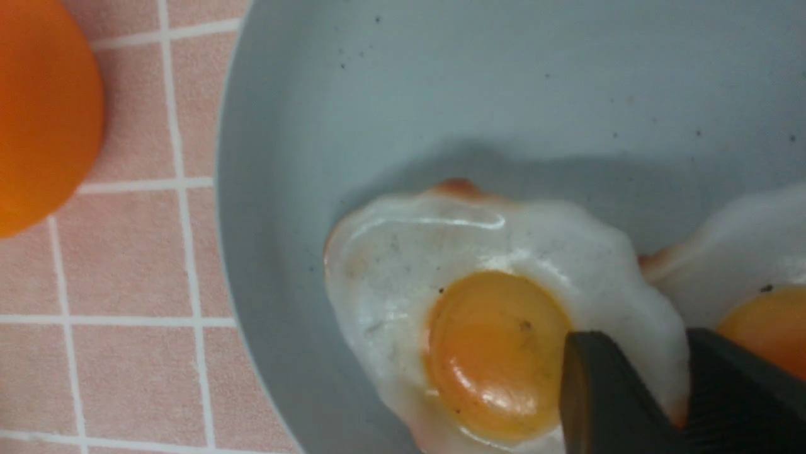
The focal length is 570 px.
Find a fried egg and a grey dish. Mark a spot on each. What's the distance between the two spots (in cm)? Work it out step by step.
Fried egg: at (471, 273), depth ≈ 13.4 cm
Grey dish: at (619, 106), depth ≈ 13.0 cm
Offset across the image ≈ 5.0 cm
Depth offset = 13.4 - 13.0 = 0.4 cm
Total distance = sqrt(offset across the image^2 + depth offset^2) = sqrt(5.0^2 + 0.4^2) = 5.0 cm
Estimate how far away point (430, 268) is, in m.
0.14
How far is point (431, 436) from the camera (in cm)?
14.0
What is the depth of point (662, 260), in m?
0.13
